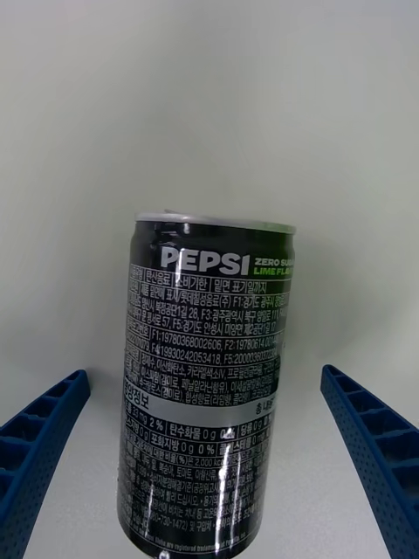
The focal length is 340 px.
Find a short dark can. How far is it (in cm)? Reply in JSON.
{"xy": [209, 376], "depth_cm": 9.3}
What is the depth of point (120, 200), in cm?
13.7
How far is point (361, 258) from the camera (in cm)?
15.5
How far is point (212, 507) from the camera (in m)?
0.098
